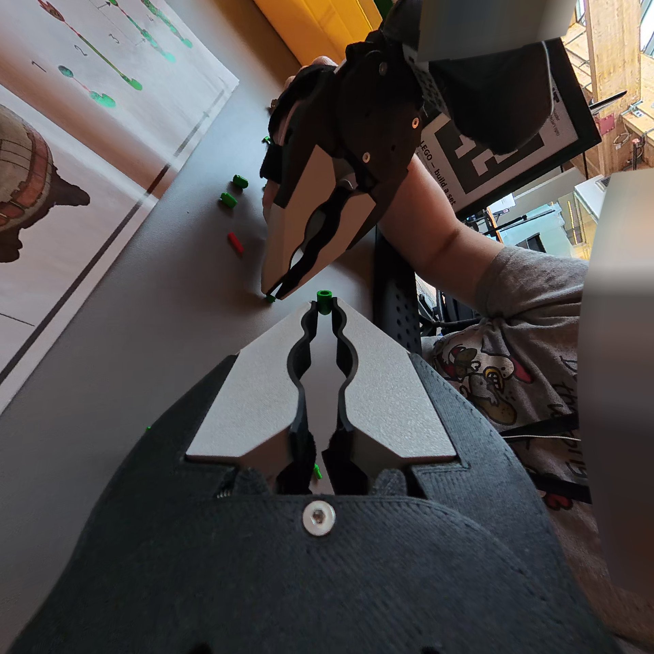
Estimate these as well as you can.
- farther-by point <457, 215> vs point <37, 97>: 20.7 inches.
- point <555, 136>/point <186, 286> farther from lens: Point <555, 136>.
- sensor-to-point <34, 134> distance: 5.1 inches.
- 3D distance between point <37, 97> and point <507, 110>: 8.6 inches.
